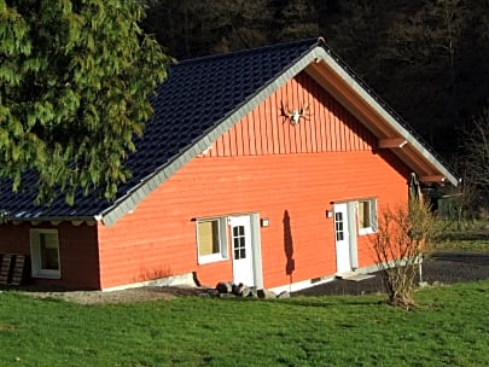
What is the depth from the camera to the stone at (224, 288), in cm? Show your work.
Edge pixels: (215, 287), (231, 287)
Physical size parallel to the image plane ≈ 30.9 cm
Size in pixels = 231 - 215 = 16 px
Focal length ≈ 740 px
Distance from the camera = focal length * physical size / size in pixels = 740 * 30.9 / 16 = 1429.1 cm
